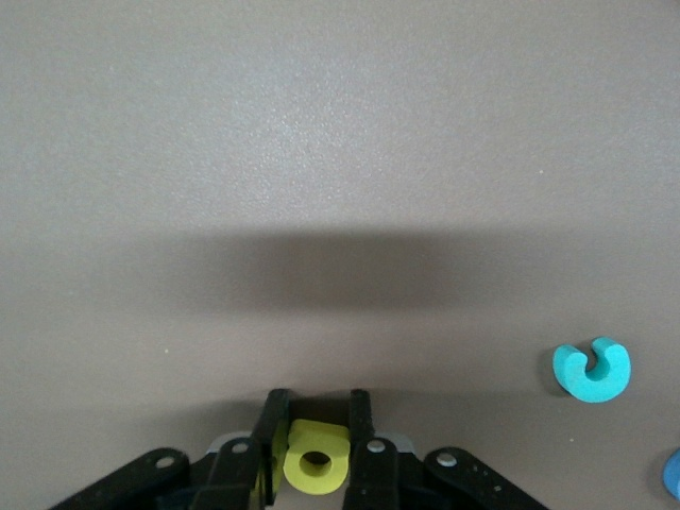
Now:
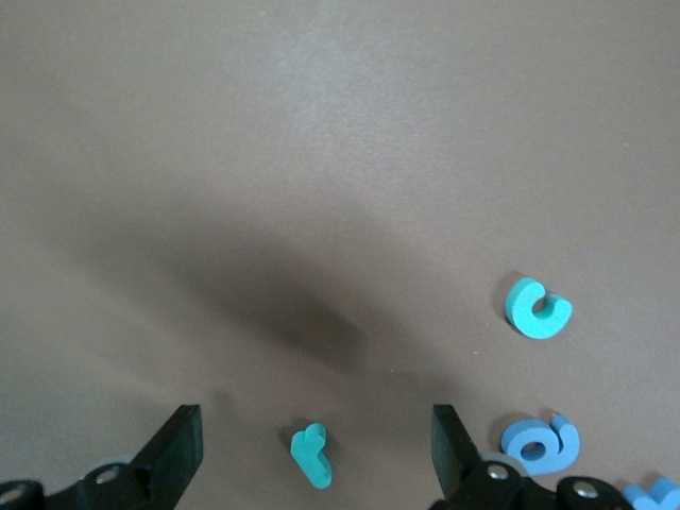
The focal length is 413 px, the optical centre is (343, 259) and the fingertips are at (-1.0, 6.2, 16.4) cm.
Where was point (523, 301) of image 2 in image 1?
[573, 370]
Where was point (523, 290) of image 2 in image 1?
[566, 362]
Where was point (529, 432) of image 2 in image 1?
out of view
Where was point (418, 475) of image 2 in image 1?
out of view
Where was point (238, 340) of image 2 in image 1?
out of view
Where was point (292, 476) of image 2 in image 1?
out of view
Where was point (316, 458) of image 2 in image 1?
out of view
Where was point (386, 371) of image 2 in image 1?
out of view
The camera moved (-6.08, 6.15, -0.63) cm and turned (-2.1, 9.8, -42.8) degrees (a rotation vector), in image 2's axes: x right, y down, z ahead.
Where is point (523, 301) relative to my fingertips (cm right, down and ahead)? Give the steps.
Same point in image 1: (573, 370)
Lens distortion: small
With the camera's turn undone = (573, 370) rotated by (2.1, -9.8, 42.8) degrees = (373, 443)
Disparity in x = 373 - 523 = -150 px
Pixels from centre = 373 - 343 = 30 px
Depth = (focal length * move right - pixels from centre * move ahead) / disparity = (413 * (-6.08) - 30 * (-0.63)) / (-150) = (-2511.04 - (-18.9)) / (-150) = -2492.14 / (-150) = 16.6 cm
Right of the camera = (x - centre x) * depth / focal length = (523 - 343) * 16.6 / 413 = 7.2 cm
Down from the camera = (y - centre y) * depth / focal length = (301 - 259) * 16.6 / 413 = 1.7 cm
Offset = (right, down, depth) - fingertips = (7.2, 1.7, 16.6) - (-1.0, 6.2, 16.4) = (8.2, -4.5, 0.2) cm
Between the fingers? no
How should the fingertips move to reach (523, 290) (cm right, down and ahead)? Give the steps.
Same point in image 1: (566, 362)
Lens distortion: small
With the camera's turn undone = (566, 362) rotated by (2.1, -9.8, 42.8) degrees = (373, 434)
Disparity in x = 373 - 523 = -150 px
Pixels from centre = 373 - 343 = 30 px
Depth = (focal length * move right - pixels from centre * move ahead) / disparity = (413 * (-6.08) - 30 * (-0.63)) / (-150) = (-2511.04 - (-18.9)) / (-150) = -2492.14 / (-150) = 16.6 cm
Right of the camera = (x - centre x) * depth / focal length = (523 - 343) * 16.6 / 413 = 7.2 cm
Down from the camera = (y - centre y) * depth / focal length = (290 - 259) * 16.6 / 413 = 1.2 cm
Offset = (right, down, depth) - fingertips = (7.2, 1.2, 16.6) - (-1.0, 6.2, 16.4) = (8.2, -5.0, 0.2) cm
Between the fingers? no
